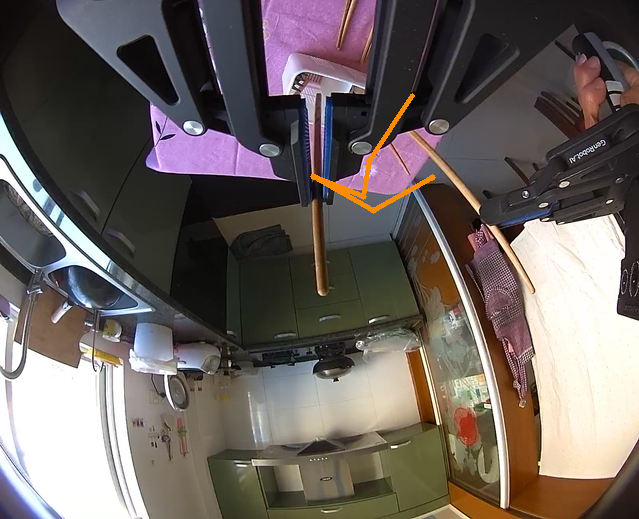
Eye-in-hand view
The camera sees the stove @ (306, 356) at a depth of 6.1 ft.
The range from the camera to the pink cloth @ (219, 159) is 1.4 ft.
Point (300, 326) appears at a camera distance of 5.4 ft.
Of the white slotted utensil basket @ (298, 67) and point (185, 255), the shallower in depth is the white slotted utensil basket @ (298, 67).
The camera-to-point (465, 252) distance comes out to 4.2 ft.
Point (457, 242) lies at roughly 4.3 ft from the camera.
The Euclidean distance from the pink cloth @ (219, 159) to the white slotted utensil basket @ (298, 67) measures 0.9 ft.
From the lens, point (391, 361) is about 6.5 ft away.
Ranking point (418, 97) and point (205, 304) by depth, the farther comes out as point (205, 304).
